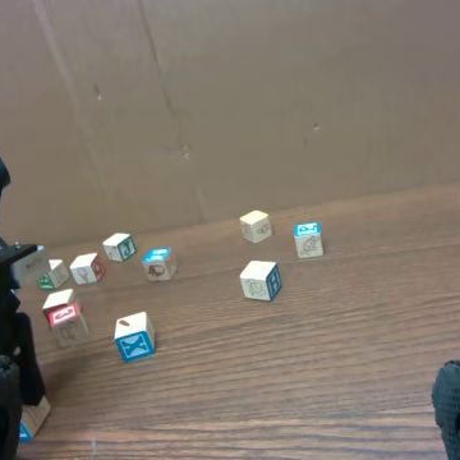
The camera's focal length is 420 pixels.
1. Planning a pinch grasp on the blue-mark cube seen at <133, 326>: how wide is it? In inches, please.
1.4
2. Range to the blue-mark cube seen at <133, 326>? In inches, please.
15.6
